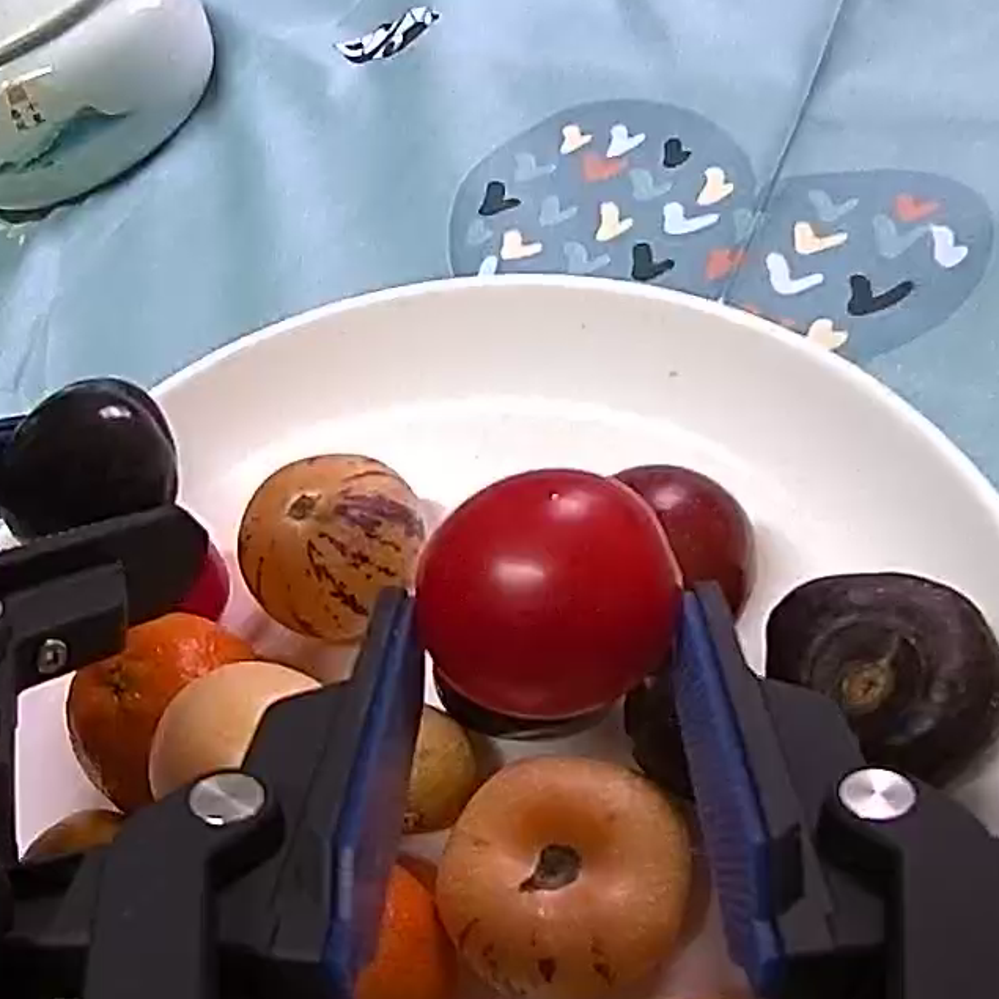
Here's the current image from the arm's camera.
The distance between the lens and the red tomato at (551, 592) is 10.8 centimetres.
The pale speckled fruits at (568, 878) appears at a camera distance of 14.4 centimetres.
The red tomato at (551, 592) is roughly 3.2 centimetres across.
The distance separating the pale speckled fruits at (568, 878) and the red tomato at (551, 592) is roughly 6.9 centimetres.
